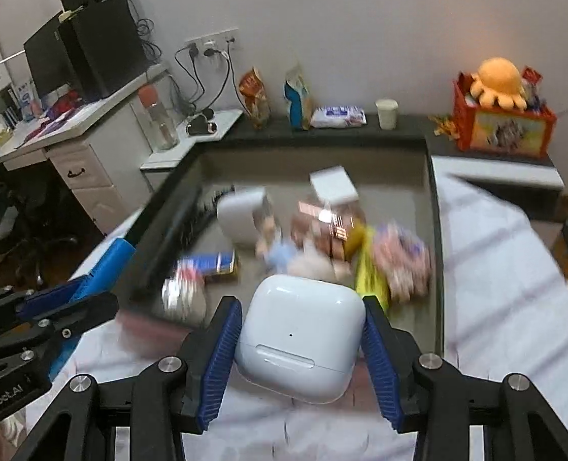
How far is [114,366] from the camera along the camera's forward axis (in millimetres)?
244

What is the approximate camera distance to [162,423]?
0.054 m

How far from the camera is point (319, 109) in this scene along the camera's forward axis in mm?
1122

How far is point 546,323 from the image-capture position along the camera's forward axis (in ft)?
0.594

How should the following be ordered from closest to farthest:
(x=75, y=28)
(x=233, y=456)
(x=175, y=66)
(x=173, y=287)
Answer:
1. (x=233, y=456)
2. (x=173, y=287)
3. (x=75, y=28)
4. (x=175, y=66)

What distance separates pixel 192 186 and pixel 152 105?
0.821 metres

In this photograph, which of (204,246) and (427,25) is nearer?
(204,246)

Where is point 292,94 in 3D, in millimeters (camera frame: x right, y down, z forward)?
(24, -457, 984)

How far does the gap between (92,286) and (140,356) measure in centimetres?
12.8

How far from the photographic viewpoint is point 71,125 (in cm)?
84.0

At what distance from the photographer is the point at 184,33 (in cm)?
104.3

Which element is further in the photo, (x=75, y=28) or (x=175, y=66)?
(x=175, y=66)

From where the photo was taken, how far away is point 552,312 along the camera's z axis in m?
0.185

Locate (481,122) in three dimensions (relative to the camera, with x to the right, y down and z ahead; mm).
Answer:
(588, -322, 759)

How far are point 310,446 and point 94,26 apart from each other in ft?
4.218

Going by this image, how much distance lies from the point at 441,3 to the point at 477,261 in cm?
95.1

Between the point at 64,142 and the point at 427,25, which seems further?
the point at 64,142

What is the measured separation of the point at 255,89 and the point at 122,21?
63.1cm

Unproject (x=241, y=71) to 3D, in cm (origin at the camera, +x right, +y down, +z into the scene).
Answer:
(-17.2, -62.9, 111.9)

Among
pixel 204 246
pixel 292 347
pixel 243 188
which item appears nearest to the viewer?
pixel 292 347

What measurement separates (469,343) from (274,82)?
115.3 cm

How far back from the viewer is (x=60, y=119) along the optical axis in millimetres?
962

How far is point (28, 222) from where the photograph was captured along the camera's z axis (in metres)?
1.262
